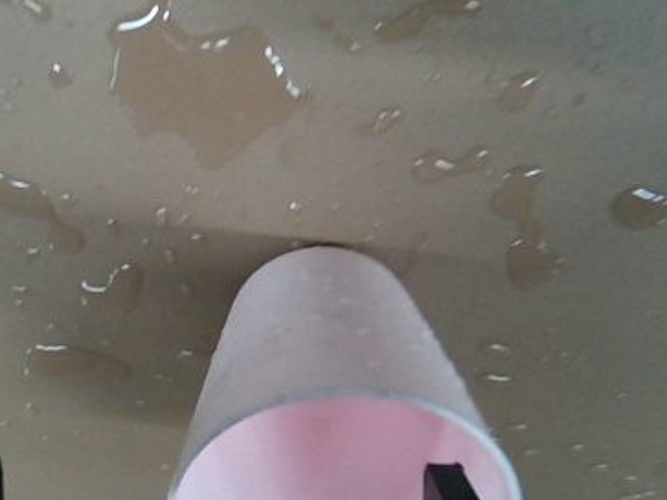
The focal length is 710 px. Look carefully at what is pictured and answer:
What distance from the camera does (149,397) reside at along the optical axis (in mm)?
246

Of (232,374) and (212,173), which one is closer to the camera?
(232,374)

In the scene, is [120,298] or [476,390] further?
[476,390]

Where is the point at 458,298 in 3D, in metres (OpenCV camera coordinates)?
(0.039, 0.016, 0.235)

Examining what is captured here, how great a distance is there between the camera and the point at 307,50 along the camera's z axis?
19.4cm

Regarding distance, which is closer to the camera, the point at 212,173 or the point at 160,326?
the point at 212,173

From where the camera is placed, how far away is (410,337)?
0.174 m

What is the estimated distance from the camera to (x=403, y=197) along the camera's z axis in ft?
0.709

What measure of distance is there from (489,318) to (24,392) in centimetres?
16.1

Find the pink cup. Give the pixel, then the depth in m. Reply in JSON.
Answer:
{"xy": [335, 482], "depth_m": 0.207}

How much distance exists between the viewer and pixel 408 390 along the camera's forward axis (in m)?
0.144

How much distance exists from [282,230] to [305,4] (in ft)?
0.221

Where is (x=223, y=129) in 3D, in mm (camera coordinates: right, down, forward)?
(-32, -35, 202)

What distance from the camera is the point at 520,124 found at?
8.19 inches

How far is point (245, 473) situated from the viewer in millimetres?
196

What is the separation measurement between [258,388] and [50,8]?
0.117 m

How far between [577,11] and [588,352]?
11.3 cm

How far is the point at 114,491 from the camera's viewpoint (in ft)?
0.873
